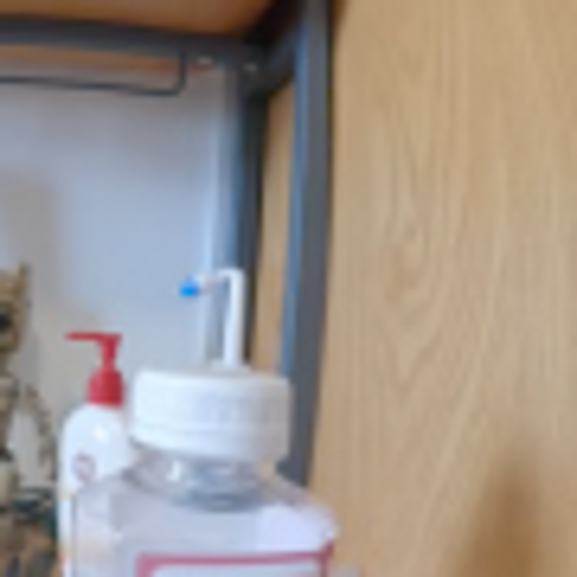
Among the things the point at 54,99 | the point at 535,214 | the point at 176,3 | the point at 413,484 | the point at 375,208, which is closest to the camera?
the point at 535,214

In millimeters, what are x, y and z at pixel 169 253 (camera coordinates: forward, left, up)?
(620, 131, 42)

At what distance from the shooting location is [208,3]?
46.9cm

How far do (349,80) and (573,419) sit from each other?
0.327 m

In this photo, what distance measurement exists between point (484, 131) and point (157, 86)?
1.396 feet

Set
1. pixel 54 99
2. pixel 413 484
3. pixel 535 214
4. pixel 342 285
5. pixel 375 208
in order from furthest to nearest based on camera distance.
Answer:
pixel 54 99
pixel 342 285
pixel 375 208
pixel 413 484
pixel 535 214

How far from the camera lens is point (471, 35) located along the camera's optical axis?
308mm

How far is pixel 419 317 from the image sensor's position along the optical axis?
1.125 feet

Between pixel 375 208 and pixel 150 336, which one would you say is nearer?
pixel 375 208

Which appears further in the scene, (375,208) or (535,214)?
(375,208)

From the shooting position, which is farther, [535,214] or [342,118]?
[342,118]

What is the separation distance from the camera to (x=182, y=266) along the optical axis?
0.624m

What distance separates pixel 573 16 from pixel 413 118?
0.151 m

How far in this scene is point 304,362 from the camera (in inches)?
17.84

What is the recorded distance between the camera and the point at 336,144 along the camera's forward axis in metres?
0.465

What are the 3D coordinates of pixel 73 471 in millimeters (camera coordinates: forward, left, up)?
(356, 148, -125)

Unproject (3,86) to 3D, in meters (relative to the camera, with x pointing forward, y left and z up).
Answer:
(0.556, 0.309, 0.248)

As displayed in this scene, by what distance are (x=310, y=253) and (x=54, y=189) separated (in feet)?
1.002

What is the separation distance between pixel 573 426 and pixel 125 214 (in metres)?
0.509

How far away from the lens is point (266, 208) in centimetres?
59.8

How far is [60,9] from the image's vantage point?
461 millimetres

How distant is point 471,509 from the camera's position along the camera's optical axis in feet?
0.902

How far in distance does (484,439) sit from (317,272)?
8.56 inches
